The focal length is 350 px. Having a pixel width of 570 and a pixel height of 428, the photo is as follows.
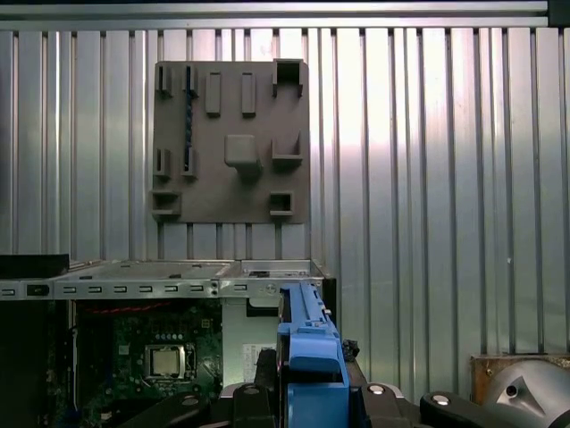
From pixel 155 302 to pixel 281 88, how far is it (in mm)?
315

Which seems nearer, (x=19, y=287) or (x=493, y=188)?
(x=19, y=287)

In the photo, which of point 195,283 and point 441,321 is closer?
point 195,283

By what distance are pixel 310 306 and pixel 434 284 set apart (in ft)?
1.204

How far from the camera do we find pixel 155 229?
1.554 ft

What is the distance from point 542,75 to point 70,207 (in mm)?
675

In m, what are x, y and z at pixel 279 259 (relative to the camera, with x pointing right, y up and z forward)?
(-0.008, -0.061, 0.474)

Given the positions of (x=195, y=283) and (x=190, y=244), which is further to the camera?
(x=190, y=244)

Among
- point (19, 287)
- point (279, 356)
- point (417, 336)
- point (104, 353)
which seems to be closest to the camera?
point (279, 356)

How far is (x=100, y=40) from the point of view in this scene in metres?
0.484

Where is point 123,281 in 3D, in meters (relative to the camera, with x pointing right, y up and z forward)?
(-0.139, -0.058, 0.303)

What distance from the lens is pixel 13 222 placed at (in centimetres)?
47.3

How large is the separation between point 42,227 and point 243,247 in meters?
0.274

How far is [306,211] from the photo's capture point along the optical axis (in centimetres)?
47.4

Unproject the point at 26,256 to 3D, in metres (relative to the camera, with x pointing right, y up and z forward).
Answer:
(-0.250, -0.041, 0.338)

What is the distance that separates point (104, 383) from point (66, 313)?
10.2cm

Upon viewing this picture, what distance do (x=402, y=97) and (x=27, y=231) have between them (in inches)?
21.33

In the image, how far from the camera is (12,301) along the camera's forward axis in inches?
15.44

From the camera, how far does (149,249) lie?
1.551ft

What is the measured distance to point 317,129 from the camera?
48.1 centimetres

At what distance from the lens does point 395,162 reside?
48.1 cm

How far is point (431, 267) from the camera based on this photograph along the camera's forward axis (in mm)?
477

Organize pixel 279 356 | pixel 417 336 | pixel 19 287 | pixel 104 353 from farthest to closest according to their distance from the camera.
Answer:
pixel 417 336
pixel 104 353
pixel 19 287
pixel 279 356
